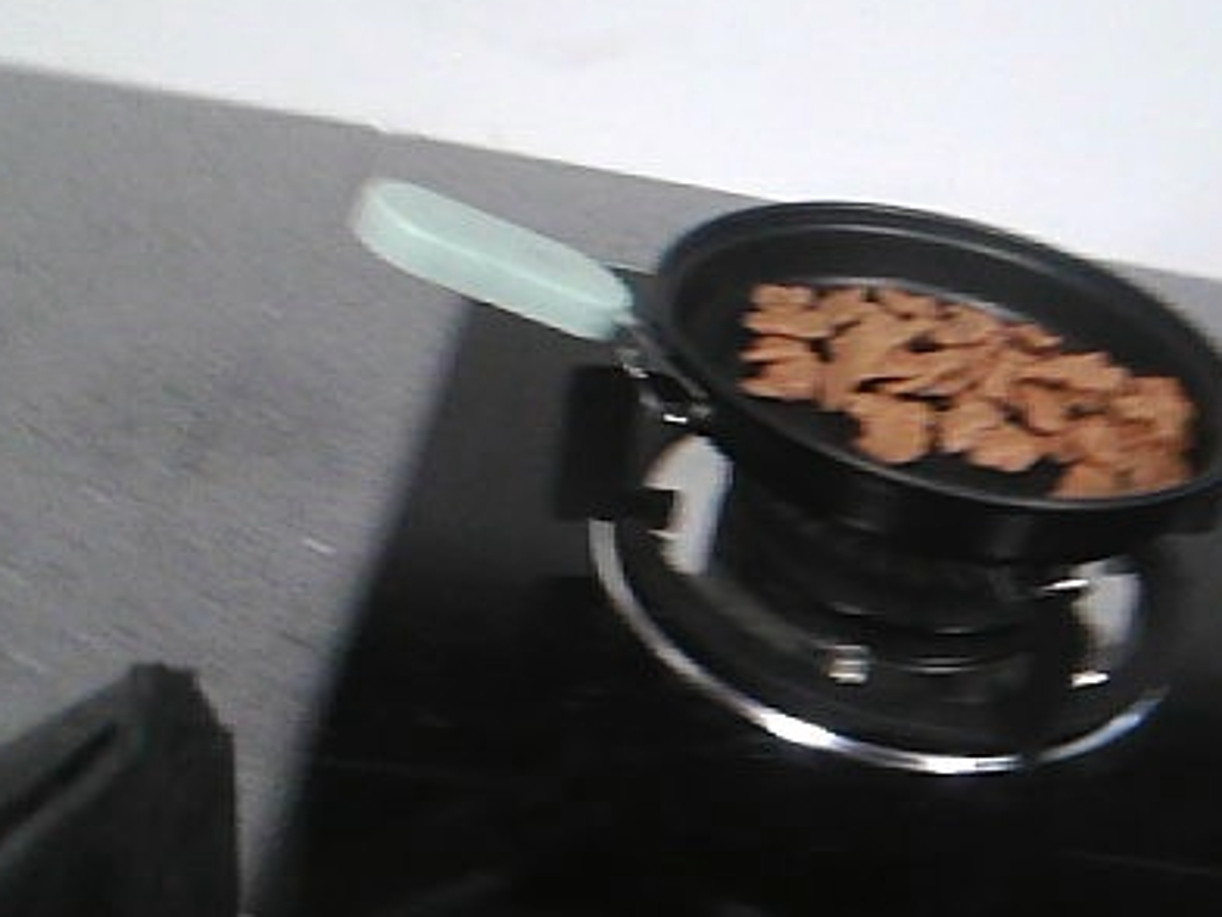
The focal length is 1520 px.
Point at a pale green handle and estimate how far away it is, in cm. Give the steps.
Location: (447, 244)
Endpoints: (357, 207), (629, 316)
Size in pixels = √((629 − 357)² + (316 − 207)²) = 293 px
Actual size ≈ 6.5 cm
Distance from the camera = focal length × actual size / size in pixels = 1520 × 6.5 / 293 = 33.7 cm
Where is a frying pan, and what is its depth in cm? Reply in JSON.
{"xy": [674, 332], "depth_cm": 38.7}
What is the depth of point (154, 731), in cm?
8.7
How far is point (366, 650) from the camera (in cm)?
39.2
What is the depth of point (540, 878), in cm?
34.2
